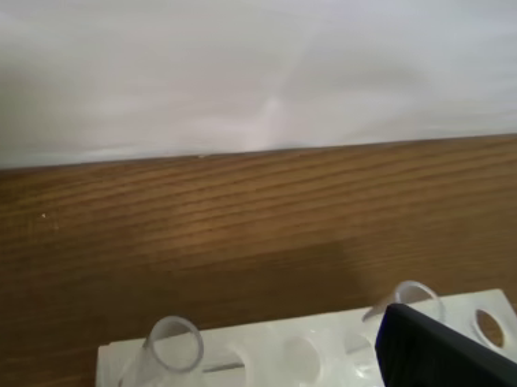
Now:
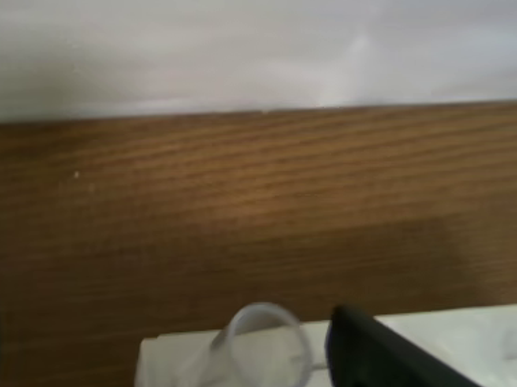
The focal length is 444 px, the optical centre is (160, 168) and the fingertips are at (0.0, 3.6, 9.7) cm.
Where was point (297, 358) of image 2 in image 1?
[195, 351]
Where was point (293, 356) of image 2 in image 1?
[193, 350]
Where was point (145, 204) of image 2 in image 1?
[102, 239]
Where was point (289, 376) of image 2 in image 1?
[189, 361]
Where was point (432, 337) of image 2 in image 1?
[301, 336]
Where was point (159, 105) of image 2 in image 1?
[112, 153]
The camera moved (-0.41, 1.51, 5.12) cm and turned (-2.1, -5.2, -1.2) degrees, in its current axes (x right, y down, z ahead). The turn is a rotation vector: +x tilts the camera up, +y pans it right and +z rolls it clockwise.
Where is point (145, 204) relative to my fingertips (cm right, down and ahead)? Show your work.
Same point in image 1: (102, 239)
Lens distortion: small
Without the rotation = (102, 239) rotated by (2.1, 5.2, 1.2) degrees = (142, 221)
Disparity in y = 221 - 204 = 17 px
Pixels from centre = 221 - 168 = 53 px
Depth = (focal length * move down - pixels from centre * move ahead) / disparity = (444 * 1.51 - 53 * 5.12) / 17 = (670.44 - 271.36) / 17 = 399.08 / 17 = 23.5 cm
Right of the camera = (x - centre x) * depth / focal length = (145 - 160) * 23.5 / 444 = -0.8 cm
Down from the camera = (y - centre y) * depth / focal length = (204 - 168) * 23.5 / 444 = 1.9 cm
From the fingertips = (right, down, depth) - fingertips = (-0.8, 1.9, 23.5) - (0.0, 3.6, 9.7) = (-0.8, -1.7, 13.8) cm
If I closed now, would that point be between the fingertips? no
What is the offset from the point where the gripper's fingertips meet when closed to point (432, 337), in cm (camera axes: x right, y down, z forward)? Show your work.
Same point in image 1: (301, 336)
Lens distortion: small
Without the rotation = (301, 336) rotated by (2.1, 5.2, 1.2) degrees = (341, 326)
Disparity in x = 341 - 432 = -91 px
Pixels from centre = 341 - 160 = 181 px
Depth = (focal length * move right - pixels from centre * move ahead) / disparity = (444 * (-0.41) - 181 * 5.12) / (-91) = (-182.04 - 926.72) / (-91) = -1108.76 / (-91) = 12.2 cm
Right of the camera = (x - centre x) * depth / focal length = (432 - 160) * 12.2 / 444 = 7.5 cm
Down from the camera = (y - centre y) * depth / focal length = (337 - 168) * 12.2 / 444 = 4.6 cm
From the fingertips = (right, down, depth) - fingertips = (7.5, 4.6, 12.2) - (0.0, 3.6, 9.7) = (7.5, 1.0, 2.5) cm
If I closed now, would that point be between the fingertips? no
